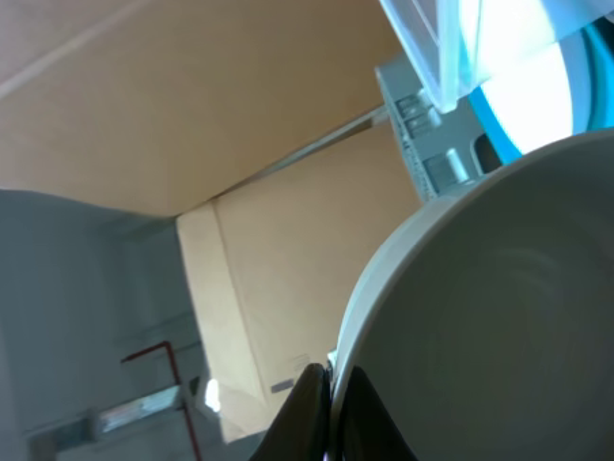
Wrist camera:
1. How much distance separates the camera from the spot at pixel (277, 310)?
~130.7 cm
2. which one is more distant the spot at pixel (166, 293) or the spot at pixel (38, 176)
The spot at pixel (166, 293)
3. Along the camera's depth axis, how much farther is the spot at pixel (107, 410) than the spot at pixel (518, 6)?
~257.1 cm
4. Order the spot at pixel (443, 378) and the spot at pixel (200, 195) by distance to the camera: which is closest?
The spot at pixel (443, 378)
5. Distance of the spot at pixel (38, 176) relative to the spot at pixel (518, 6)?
~87.0 cm
